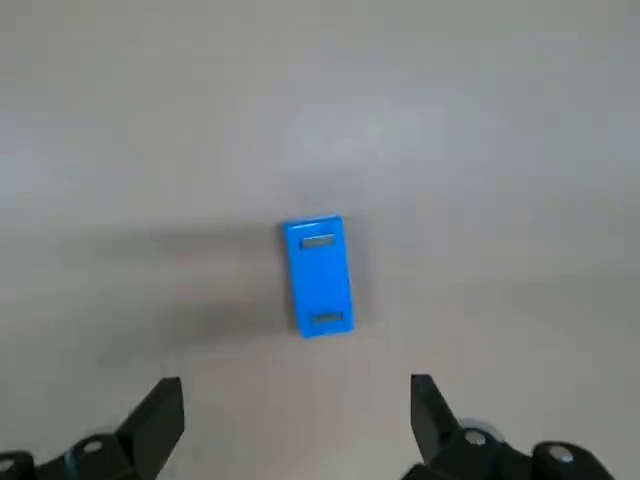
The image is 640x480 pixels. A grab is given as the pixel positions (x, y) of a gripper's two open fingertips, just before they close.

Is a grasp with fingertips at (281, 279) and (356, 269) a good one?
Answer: Yes

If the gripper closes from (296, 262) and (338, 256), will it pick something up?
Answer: No

